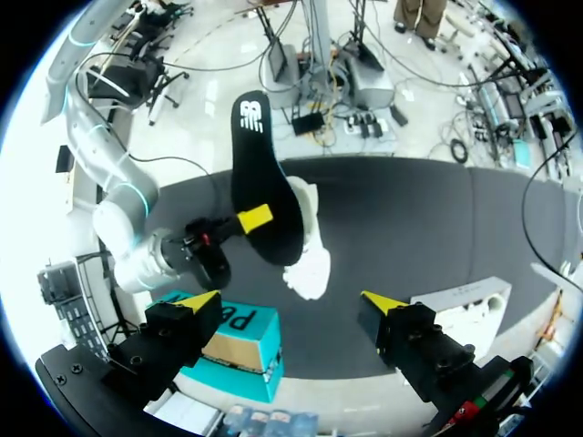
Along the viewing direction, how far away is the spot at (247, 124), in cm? 23.2 cm
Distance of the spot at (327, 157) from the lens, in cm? 45.9 cm
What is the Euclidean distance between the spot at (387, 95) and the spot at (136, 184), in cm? 121.0 cm
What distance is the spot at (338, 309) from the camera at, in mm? 478 mm
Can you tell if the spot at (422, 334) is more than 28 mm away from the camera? yes
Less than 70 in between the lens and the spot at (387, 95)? yes
